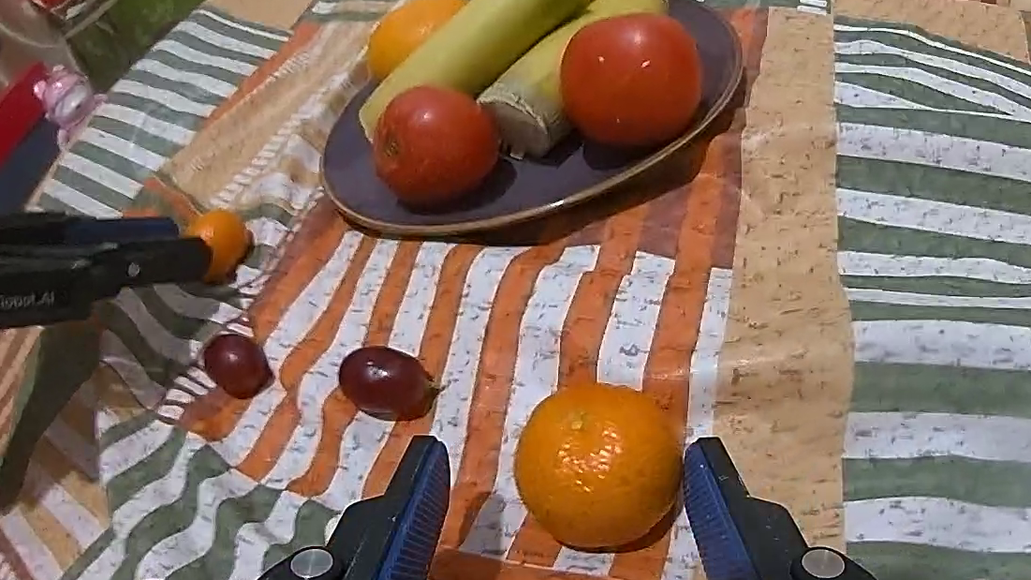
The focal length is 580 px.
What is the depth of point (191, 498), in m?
0.14
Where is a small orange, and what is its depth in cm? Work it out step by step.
Pixel: (596, 451)
Opposite edges: (590, 549), (605, 384)
Size in pixels = √((605 - 590)² + (549 - 384)²) = 166 px
Physical size ≈ 3.6 cm
Depth = focal length · physical size / size in pixels = 580 · 3.6 / 166 = 12.6 cm
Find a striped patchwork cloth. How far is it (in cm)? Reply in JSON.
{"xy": [883, 286], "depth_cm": 15.9}
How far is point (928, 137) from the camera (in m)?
0.17
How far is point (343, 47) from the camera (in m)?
0.36
